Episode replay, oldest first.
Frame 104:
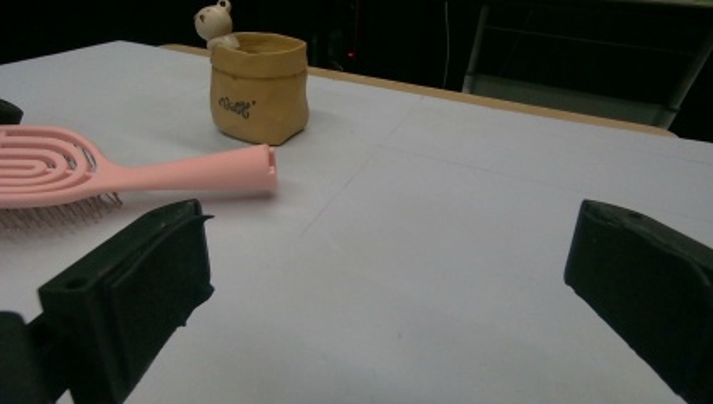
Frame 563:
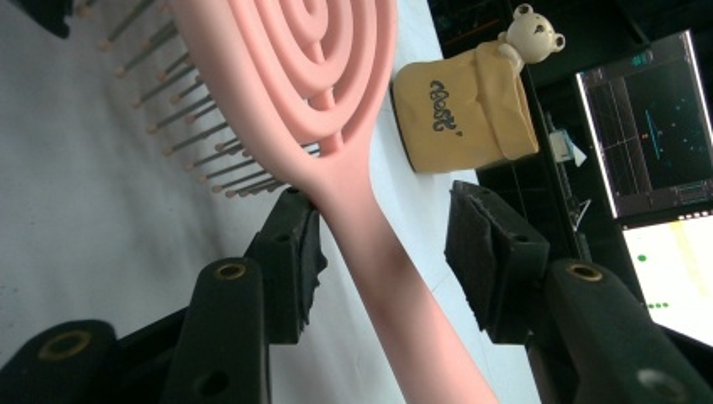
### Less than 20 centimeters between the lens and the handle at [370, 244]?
yes

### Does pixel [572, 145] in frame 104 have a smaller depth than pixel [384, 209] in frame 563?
no

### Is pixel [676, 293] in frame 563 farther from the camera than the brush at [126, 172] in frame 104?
yes

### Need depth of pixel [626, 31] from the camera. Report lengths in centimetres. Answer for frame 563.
about 136 centimeters

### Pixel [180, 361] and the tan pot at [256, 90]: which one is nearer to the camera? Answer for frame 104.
pixel [180, 361]

